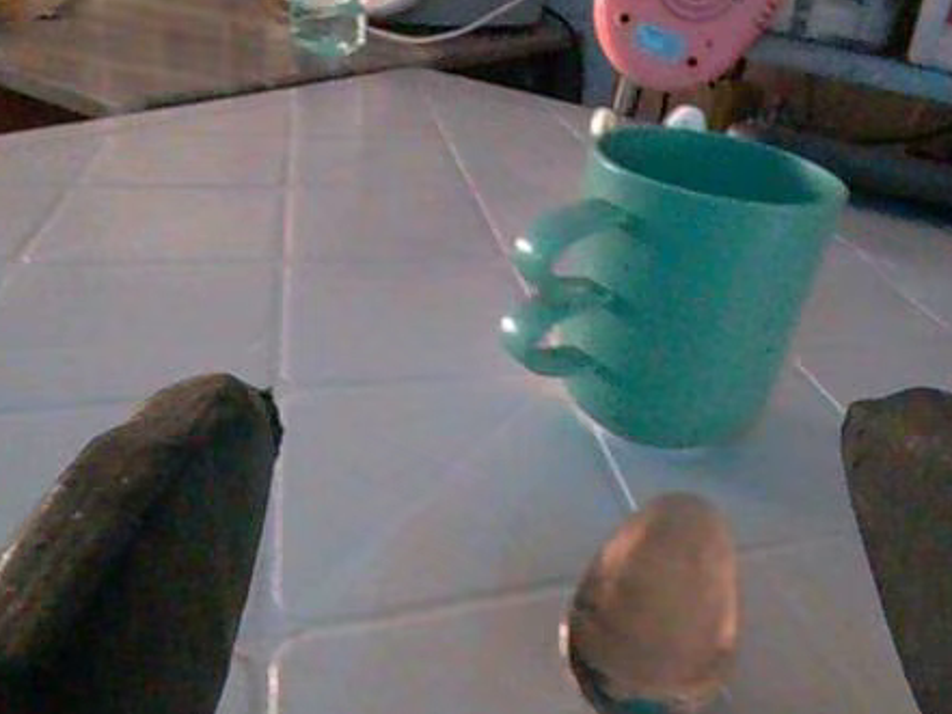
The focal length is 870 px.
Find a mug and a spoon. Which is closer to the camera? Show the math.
Mug: pixel (685, 283), depth: about 24.7 cm
Spoon: pixel (646, 652), depth: about 19.5 cm
Comparison: 19.5 < 24.7
Answer: spoon
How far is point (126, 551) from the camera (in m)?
0.065
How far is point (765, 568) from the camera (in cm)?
24.2
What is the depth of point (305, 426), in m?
0.271
